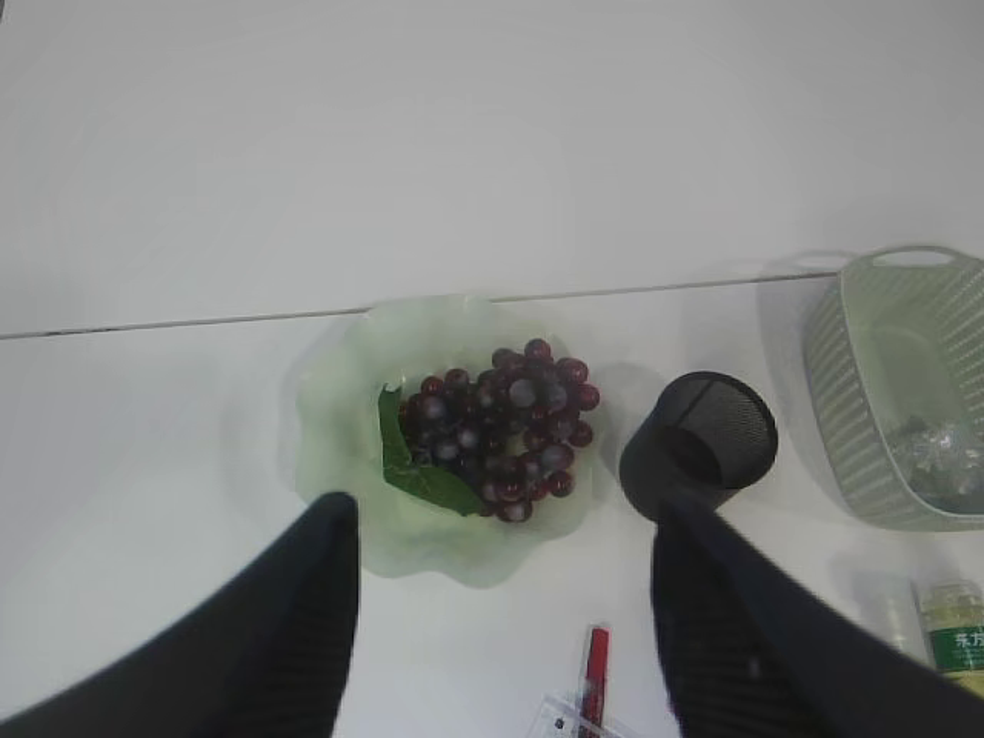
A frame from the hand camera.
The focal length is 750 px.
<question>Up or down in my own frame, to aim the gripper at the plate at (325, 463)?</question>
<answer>down</answer>
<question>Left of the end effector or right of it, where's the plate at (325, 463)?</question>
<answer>left</answer>
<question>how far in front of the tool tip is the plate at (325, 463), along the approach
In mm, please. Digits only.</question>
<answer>358</answer>
